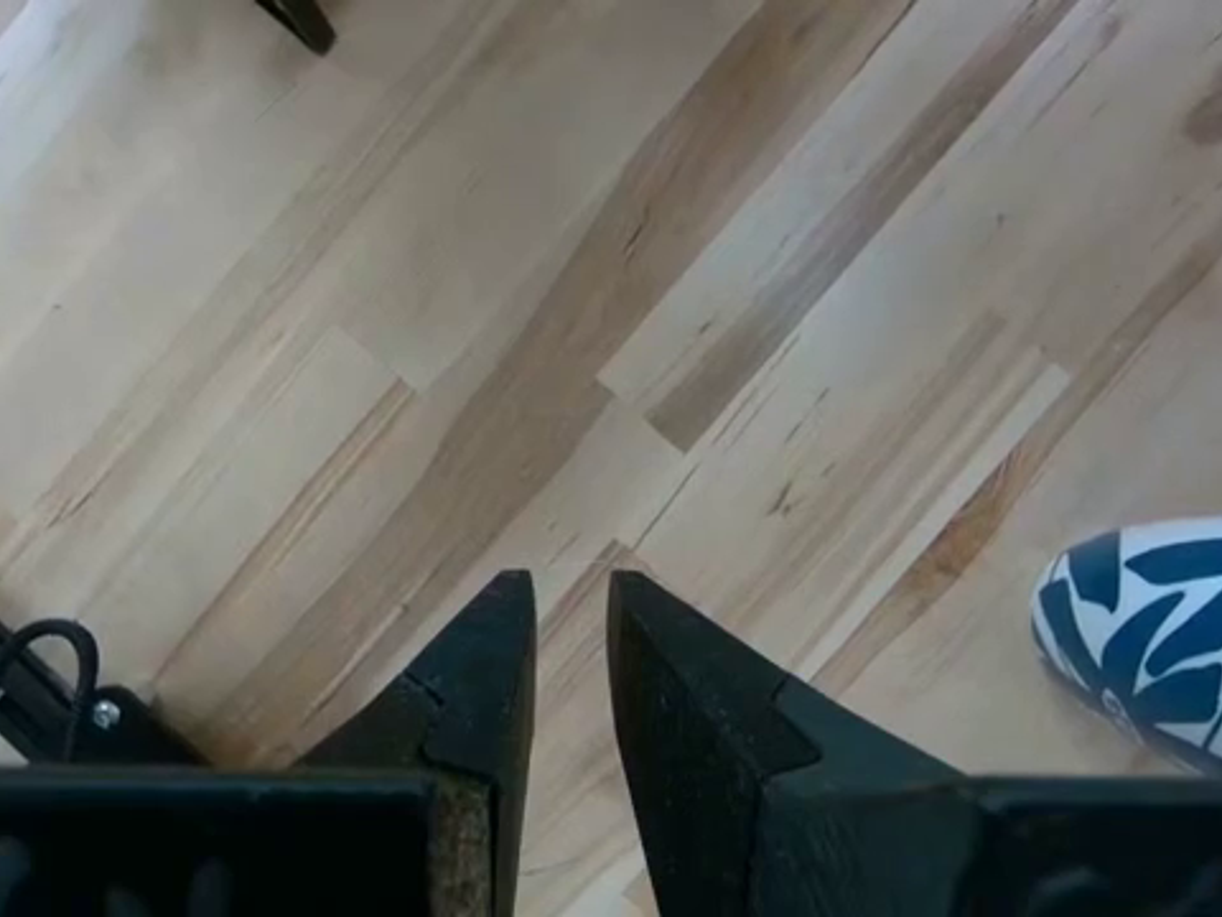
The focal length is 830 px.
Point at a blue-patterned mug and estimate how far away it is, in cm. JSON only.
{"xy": [1187, 635], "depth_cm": 21.1}
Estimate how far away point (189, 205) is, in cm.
31.5
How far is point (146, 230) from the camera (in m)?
0.32
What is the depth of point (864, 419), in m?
0.30
